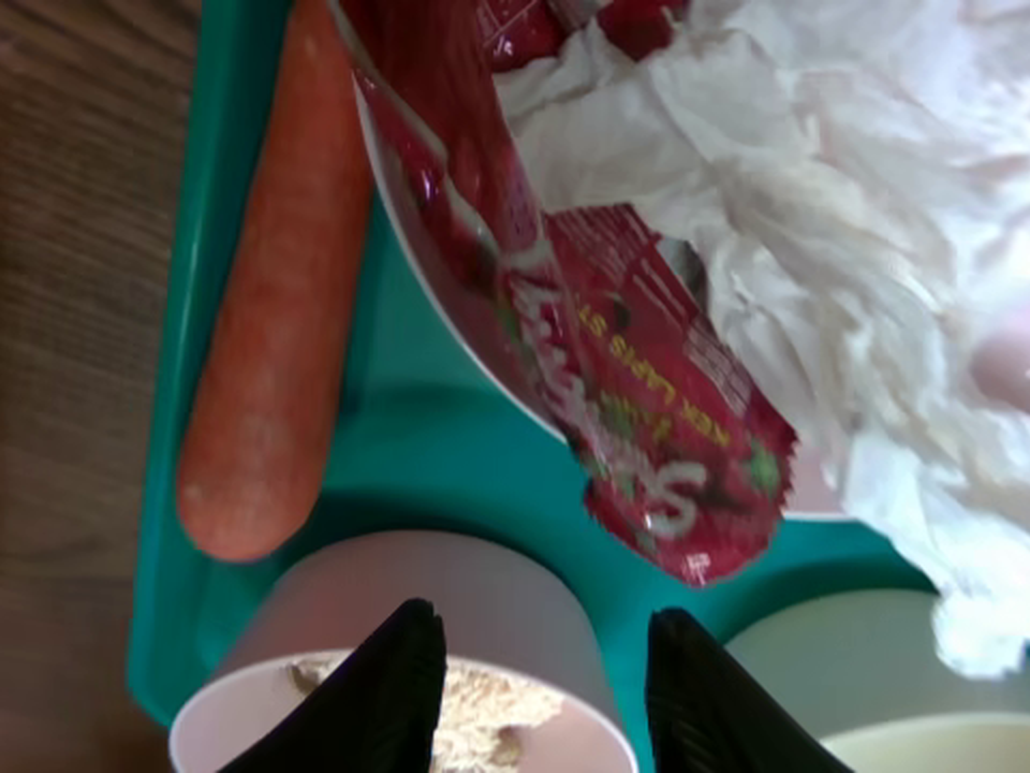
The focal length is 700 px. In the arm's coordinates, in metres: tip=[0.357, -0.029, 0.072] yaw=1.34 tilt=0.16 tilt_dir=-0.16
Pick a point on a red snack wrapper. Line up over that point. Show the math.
Red snack wrapper: at (666, 419)
Spot straight below the gripper: (541, 406)
Gap right in the picture ≈ 0.020 m
Gap up in the picture ≈ 0.015 m
Picture right, in the arm's axes = (cos(yaw), sin(yaw)) = (cos(1.34), sin(1.34)) = (0.229, 0.973)
Picture up, in the arm's axes = (-sin(yaw), cos(yaw)) = (-0.973, 0.229)
Move = gap right × picture right + gap up × picture up = 0.020 × (0.229, 0.973) + 0.015 × (-0.973, 0.229) = (-0.010, 0.023) m
New position = tip + move = (0.357, -0.029) + (-0.010, 0.023) = (0.347, -0.006) m
Length of the move = √((-0.010)² + 0.023²) = 0.025 m
Lined up before moving (within 0.02 m)? 0.025 ≥ 0.02, so no
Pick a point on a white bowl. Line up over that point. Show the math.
White bowl: at (518, 632)
Spot straight below the gripper: (541, 406)
Gap right in the picture ≈ -0.005 m
Gap up in the picture ≈ -0.058 m
Picture right, in the arm's axes = (cos(yaw), sin(yaw)) = (cos(1.34), sin(1.34)) = (0.229, 0.973)
Picture up, in the arm's axes = (-sin(yaw), cos(yaw)) = (-0.973, 0.229)
Move = gap right × picture right + gap up × picture up = -0.005 × (0.229, 0.973) + (-0.058) × (-0.973, 0.229) = (0.055, -0.018) m
New position = tip + move = (0.357, -0.029) + (0.055, -0.018) = (0.412, -0.047) m
Length of the move = √(0.055² + (-0.018)²) = 0.058 m
Lined up before moving (within 0.02 m)? 0.058 ≥ 0.02, so no
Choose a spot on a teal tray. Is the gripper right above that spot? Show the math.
Teal tray: at (432, 428)
Spot straight below the gripper: (541, 406)
Gap right in the picture ≈ -0.026 m
Gap up in the picture ≈ -0.025 m
Picture right, in the arm's axes = (cos(yaw), sin(yaw)) = (cos(1.34), sin(1.34)) = (0.229, 0.973)
Picture up, in the arm's axes = (-sin(yaw), cos(yaw)) = (-0.973, 0.229)
Move = gap right × picture right + gap up × picture up = -0.026 × (0.229, 0.973) + (-0.025) × (-0.973, 0.229) = (0.018, -0.031) m
New position = tip + move = (0.357, -0.029) + (0.018, -0.031) = (0.375, -0.060) m
Length of the move = √(0.018² + (-0.031)²) = 0.036 m
Lined up (within 0.02 m)? 0.036 ≥ 0.02, so no
